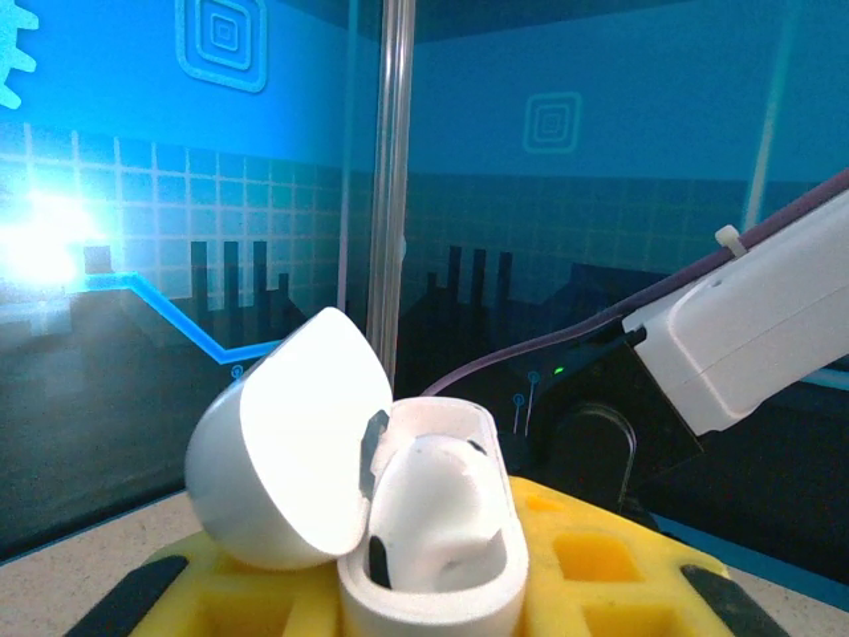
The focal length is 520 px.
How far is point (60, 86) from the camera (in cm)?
47.4
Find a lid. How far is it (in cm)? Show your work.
Position in the image: (316, 401)
Edges: (272, 354), (370, 493)
Size in the image = √((370 - 272)² + (493 - 354)²) = 170 px
Actual size ≈ 2.5 cm
Depth = focal length · actual size / size in the image = 520 · 2.5 / 170 = 7.6 cm
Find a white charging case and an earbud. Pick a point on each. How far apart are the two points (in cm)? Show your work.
White charging case: at (305, 461), depth ≈ 6.7 cm
Earbud: at (441, 503), depth ≈ 7.1 cm
Gap in the image plane ≈ 1.9 cm
Depth gap = 7.1 - 6.7 = 0.4 cm
Straight-line distance = √(gap in the image plane² + depth gap²) = √(1.9² + 0.4²) = 1.9 cm
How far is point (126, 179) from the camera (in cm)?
53.3
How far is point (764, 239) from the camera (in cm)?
21.6
